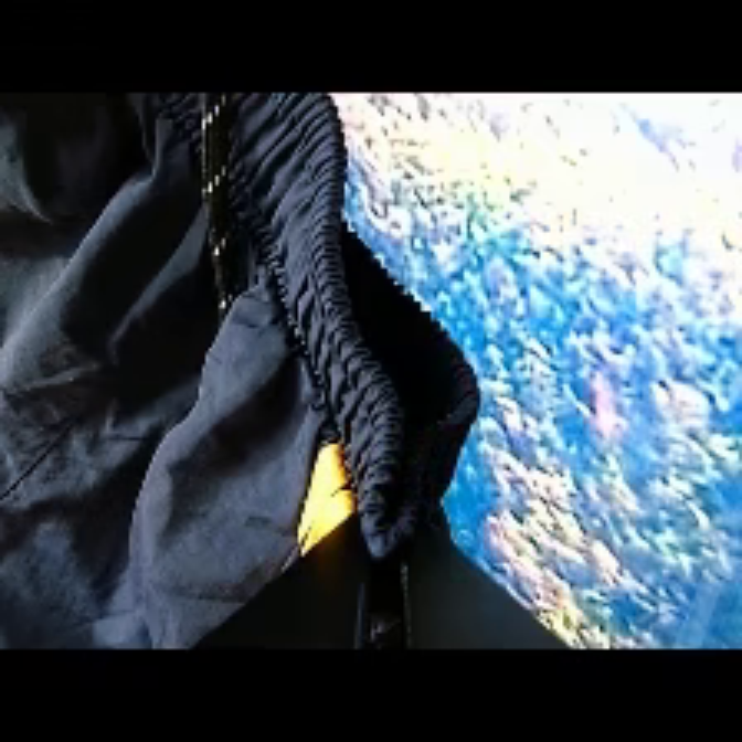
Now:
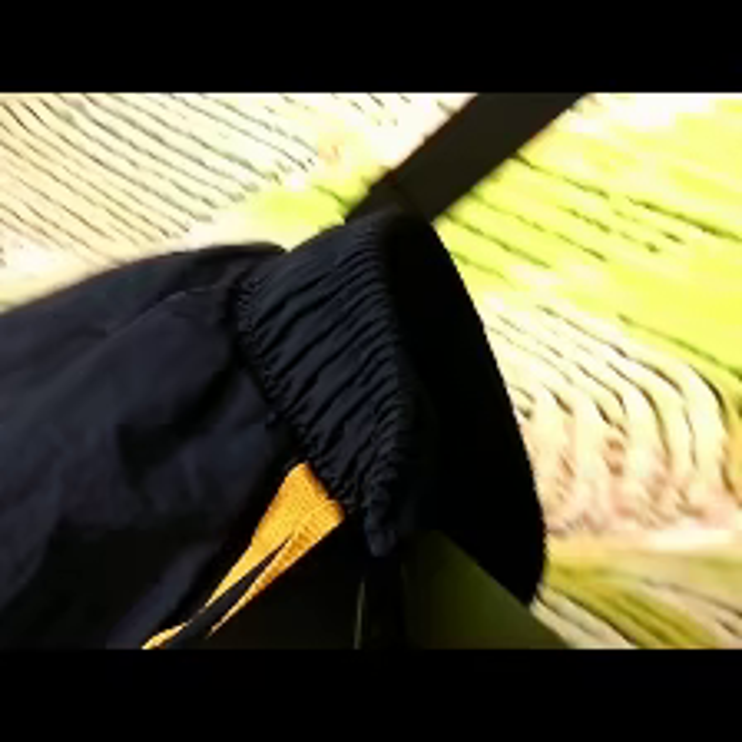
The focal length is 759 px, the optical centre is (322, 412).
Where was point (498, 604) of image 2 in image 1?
on the gripper
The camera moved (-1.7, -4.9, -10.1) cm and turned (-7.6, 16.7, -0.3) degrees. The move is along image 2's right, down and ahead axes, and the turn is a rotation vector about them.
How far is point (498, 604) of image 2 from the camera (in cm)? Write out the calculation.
Match in image 1: it moves with the camera, so can't triangulate
Depth ~ 11.6 cm
